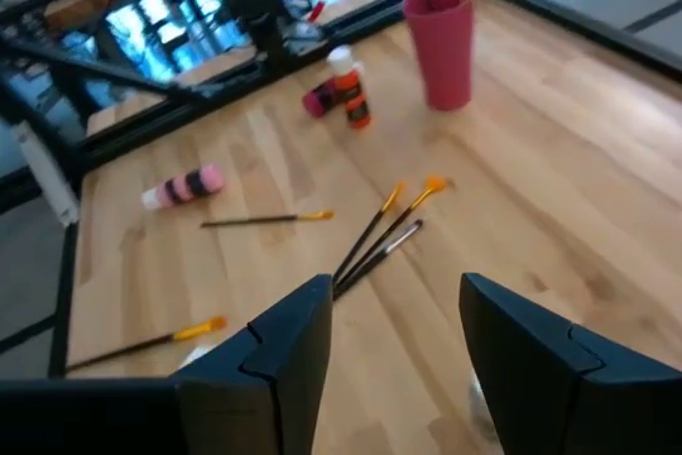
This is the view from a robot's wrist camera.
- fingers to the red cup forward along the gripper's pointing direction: 39.4 cm
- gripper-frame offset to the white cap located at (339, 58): 4.3 cm to the left, 6.8 cm up, 41.6 cm forward
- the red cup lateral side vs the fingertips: Right
